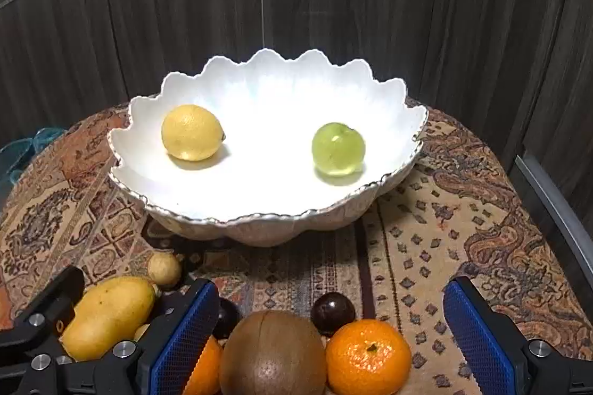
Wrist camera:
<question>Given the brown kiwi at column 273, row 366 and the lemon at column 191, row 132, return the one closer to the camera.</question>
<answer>The brown kiwi sits closer.</answer>
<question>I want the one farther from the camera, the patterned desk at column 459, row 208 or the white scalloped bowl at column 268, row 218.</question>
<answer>I think the patterned desk.</answer>
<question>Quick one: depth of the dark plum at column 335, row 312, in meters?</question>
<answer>0.187 meters, roughly.</answer>
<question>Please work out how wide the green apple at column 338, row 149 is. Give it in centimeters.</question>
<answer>About 4.7 centimeters.</answer>
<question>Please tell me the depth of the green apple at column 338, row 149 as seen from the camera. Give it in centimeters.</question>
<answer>Maybe 27.5 centimeters.</answer>
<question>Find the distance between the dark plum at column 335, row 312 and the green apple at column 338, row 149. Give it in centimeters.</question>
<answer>It's about 13.9 centimeters.</answer>
